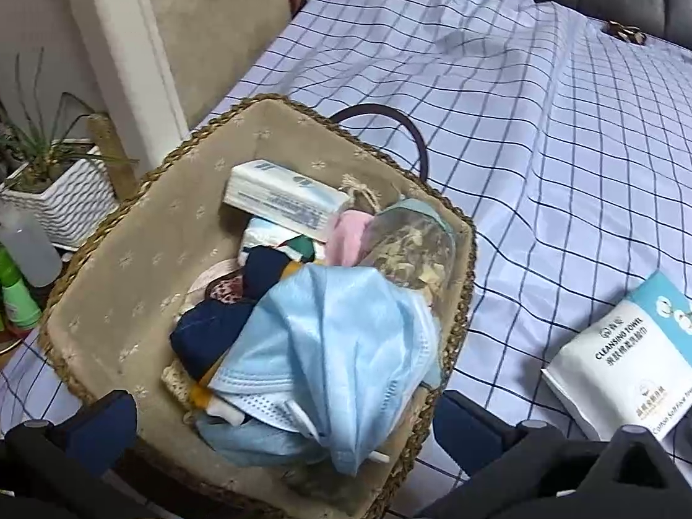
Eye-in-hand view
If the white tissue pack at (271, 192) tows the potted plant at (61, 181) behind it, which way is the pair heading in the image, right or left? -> right
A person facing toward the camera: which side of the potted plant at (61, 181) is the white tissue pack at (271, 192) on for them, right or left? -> left
